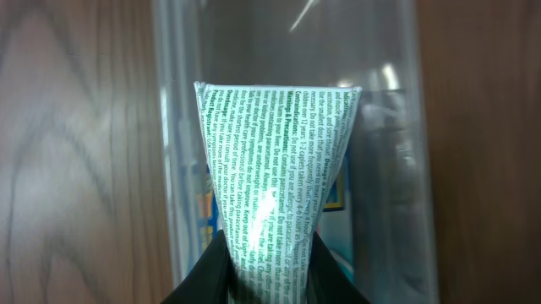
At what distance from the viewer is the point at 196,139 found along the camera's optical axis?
0.226 metres

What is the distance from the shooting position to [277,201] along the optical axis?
70mm

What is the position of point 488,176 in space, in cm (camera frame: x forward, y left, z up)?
(26.0, -21.1, -2.4)

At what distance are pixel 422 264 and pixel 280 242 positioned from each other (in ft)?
0.788

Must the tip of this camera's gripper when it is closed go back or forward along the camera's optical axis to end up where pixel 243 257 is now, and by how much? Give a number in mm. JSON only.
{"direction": "back", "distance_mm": 23}

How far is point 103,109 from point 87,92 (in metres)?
0.018

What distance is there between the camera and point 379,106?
0.248m

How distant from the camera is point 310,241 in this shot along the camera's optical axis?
7.1cm

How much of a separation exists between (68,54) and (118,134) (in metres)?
0.074

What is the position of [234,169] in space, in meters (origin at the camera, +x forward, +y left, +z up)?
(0.072, 0.009, -0.005)

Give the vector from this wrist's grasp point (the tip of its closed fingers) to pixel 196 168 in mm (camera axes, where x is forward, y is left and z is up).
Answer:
(130, 58, 20)

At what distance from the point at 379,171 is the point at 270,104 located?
0.661ft

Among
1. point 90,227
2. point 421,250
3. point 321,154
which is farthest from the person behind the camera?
point 421,250

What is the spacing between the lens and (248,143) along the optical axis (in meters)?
0.072

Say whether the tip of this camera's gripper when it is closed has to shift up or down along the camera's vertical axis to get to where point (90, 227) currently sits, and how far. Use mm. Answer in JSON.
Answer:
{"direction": "down", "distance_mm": 25}

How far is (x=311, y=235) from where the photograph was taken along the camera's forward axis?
7.2 cm

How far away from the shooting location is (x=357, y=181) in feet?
0.797

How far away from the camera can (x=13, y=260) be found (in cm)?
20.6

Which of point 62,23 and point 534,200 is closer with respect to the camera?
point 62,23

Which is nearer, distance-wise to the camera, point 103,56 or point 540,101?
point 103,56

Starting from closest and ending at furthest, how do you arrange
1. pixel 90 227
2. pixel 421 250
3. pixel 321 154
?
pixel 321 154 → pixel 90 227 → pixel 421 250

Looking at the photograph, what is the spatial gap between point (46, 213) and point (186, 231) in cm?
10.7

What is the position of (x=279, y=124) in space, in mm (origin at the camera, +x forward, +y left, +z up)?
(72, -3, 7)

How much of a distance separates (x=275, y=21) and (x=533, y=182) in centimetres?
29.2

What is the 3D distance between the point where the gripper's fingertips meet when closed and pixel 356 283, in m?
0.185

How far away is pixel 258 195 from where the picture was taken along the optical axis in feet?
0.233

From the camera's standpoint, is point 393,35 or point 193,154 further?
point 393,35
